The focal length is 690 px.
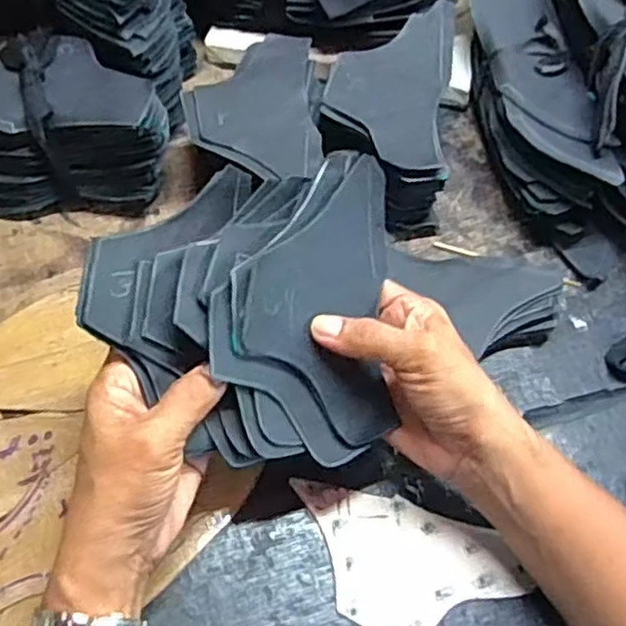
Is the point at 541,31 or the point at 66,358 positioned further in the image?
the point at 541,31

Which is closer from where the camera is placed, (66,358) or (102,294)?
(102,294)

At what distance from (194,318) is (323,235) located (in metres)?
0.080

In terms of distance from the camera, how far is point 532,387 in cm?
45.5

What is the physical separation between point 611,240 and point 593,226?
0.017m

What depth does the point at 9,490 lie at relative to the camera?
0.394 meters

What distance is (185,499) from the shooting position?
13.99 inches

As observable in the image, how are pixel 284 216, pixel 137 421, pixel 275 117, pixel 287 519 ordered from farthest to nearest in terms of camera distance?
pixel 275 117
pixel 287 519
pixel 284 216
pixel 137 421

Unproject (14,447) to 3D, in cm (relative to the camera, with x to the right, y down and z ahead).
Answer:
(-18.0, 8.1, 41.0)

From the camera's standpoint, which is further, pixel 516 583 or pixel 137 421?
pixel 516 583

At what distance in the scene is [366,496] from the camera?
0.406m

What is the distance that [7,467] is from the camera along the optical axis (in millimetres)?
403

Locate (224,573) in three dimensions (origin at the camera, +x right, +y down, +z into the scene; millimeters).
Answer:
(-50, 146, 379)

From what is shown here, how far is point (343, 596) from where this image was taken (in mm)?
373

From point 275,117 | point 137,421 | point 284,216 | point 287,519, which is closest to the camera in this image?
point 137,421

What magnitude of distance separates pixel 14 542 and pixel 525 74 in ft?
1.527

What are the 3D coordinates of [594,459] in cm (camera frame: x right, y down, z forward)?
(17.5, 9.2, 42.8)

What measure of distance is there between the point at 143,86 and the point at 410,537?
325 millimetres

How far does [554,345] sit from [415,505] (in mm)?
154

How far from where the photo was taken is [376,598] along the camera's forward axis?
1.226 ft

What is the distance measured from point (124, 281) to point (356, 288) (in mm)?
121

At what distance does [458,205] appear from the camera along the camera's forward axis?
536 millimetres

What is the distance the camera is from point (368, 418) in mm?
373
